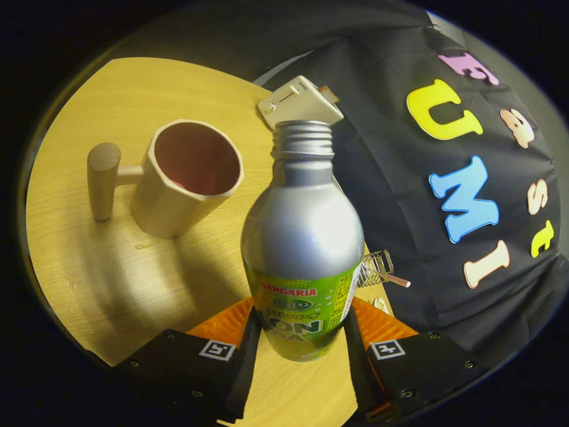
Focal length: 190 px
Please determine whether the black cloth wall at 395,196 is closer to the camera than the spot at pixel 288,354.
no
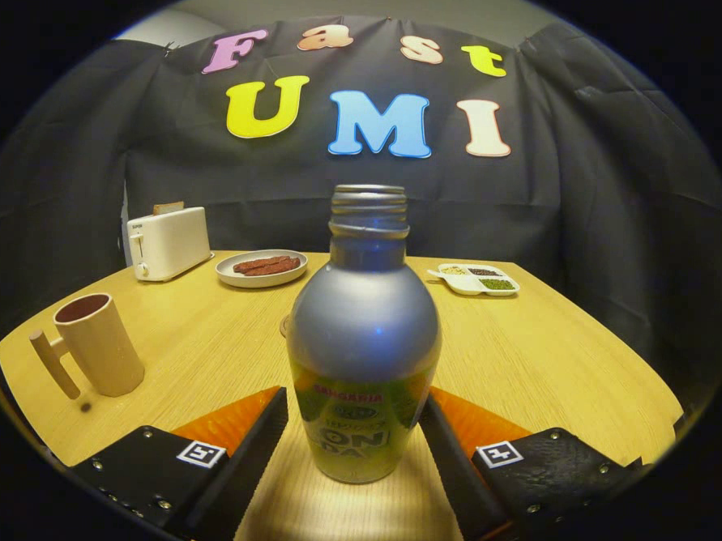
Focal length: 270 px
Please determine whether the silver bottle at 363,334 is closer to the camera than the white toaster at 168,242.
yes
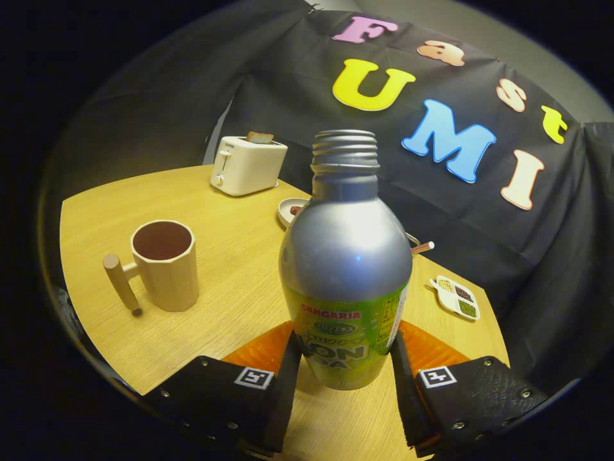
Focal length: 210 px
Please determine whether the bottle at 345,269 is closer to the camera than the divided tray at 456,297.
yes
